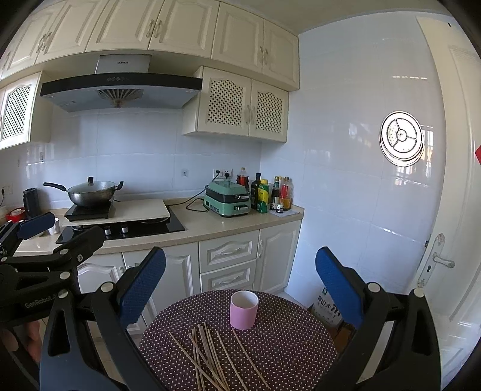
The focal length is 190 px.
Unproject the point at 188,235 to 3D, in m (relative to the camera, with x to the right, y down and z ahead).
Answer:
(-0.257, 0.196, 0.897)

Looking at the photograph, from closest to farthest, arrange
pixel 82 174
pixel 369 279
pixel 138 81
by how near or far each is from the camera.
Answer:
pixel 138 81
pixel 369 279
pixel 82 174

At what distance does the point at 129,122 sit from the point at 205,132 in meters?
0.576

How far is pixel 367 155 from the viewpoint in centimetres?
87.7

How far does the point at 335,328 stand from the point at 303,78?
1808mm

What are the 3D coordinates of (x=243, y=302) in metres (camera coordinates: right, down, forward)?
(0.010, 0.323, 0.499)

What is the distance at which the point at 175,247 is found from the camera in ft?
2.826

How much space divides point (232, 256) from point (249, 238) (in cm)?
14.8

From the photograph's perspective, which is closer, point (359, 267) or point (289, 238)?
point (359, 267)

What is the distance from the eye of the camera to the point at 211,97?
1024 millimetres

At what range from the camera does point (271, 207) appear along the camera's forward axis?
1.393 meters

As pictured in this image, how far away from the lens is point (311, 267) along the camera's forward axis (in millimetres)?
1278

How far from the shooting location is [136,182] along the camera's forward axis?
46.55 inches

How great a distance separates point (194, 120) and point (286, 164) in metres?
0.796

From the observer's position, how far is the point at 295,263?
4.657ft

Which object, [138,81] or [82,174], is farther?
[82,174]

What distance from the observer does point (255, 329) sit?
465 mm

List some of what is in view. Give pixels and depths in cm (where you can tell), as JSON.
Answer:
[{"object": "white door", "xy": [451, 210]}, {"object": "bag", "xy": [329, 306], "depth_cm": 92.9}, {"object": "cloth", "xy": [295, 345], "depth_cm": 39.0}]
